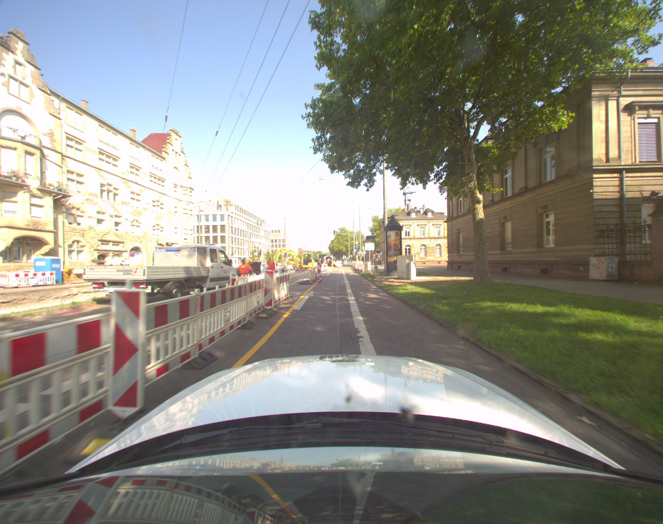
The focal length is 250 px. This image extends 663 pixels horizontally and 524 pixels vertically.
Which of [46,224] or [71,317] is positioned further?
[46,224]

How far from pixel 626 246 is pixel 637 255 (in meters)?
0.68

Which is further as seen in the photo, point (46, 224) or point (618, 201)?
point (46, 224)

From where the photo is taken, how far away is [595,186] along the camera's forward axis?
39.1 ft

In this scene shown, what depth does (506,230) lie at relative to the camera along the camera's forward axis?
18569 millimetres

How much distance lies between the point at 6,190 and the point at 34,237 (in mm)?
3966

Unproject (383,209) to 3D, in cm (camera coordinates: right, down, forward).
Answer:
(507, -539, 2644)

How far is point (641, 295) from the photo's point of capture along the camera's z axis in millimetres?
7586

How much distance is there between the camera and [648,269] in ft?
32.8

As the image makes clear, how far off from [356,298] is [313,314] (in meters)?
3.51

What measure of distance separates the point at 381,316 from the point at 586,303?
5.24 metres

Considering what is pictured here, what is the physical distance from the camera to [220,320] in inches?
180

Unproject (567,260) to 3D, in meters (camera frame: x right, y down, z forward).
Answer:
(12.46, -0.01, 13.39)

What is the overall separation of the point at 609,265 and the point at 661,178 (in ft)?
17.6

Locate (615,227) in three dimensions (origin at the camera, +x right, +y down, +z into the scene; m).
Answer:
(13.32, -1.57, 11.82)

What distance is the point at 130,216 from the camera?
33415mm

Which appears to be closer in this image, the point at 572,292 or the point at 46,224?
the point at 572,292

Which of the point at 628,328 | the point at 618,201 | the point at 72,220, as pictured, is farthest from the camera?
the point at 72,220

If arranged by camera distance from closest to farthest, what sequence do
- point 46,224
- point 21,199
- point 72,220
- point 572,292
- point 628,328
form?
point 628,328, point 572,292, point 21,199, point 46,224, point 72,220

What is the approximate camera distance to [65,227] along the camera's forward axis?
2544 cm

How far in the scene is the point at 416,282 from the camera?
14.8m

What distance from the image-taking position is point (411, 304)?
8.31 meters

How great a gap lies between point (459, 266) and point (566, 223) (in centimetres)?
1211
